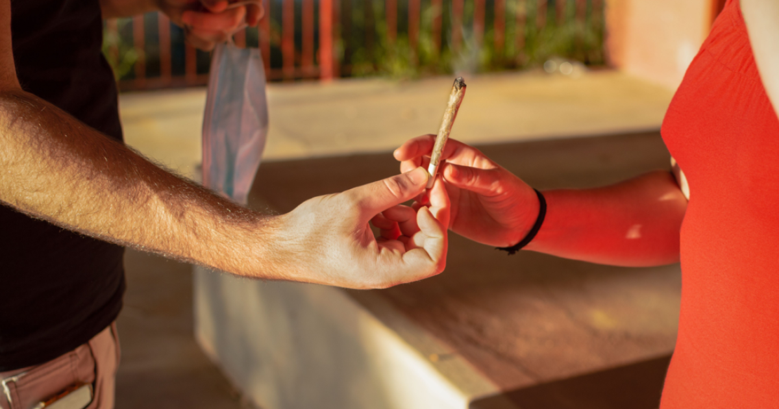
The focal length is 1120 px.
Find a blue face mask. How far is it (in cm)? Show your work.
Location: (234, 121)
Opposite edges: (229, 197), (238, 49)
Size in pixels = sqrt((238 - 229)**2 + (197 - 49)**2) = 148 px
Physical size ~ 16.0 cm
Depth = focal length * physical size / size in pixels = 1120 * 16.0 / 148 = 121.1 cm
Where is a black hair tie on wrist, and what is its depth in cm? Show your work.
Location: (532, 229)
Opposite edges: (510, 254), (545, 199)
Size in pixels = sqrt((545 - 510)**2 + (254 - 199)**2) = 65 px
Physical size ~ 5.8 cm
Depth = focal length * physical size / size in pixels = 1120 * 5.8 / 65 = 99.9 cm
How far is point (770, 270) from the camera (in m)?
0.81
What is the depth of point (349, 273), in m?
0.82
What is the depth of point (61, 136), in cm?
82.3
